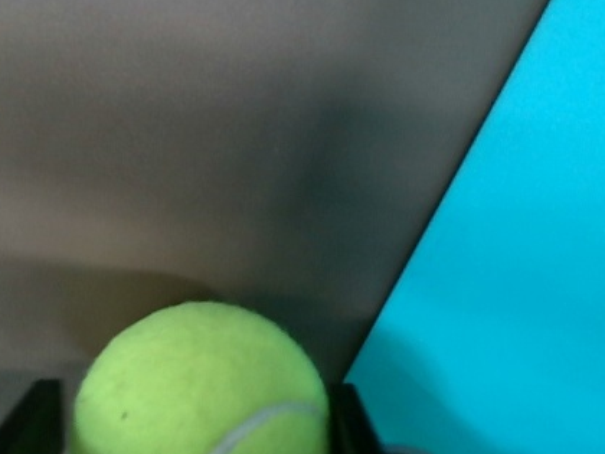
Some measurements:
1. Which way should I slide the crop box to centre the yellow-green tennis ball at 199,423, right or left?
left
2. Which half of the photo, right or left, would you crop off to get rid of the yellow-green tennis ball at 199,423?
left
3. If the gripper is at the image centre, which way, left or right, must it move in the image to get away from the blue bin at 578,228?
left
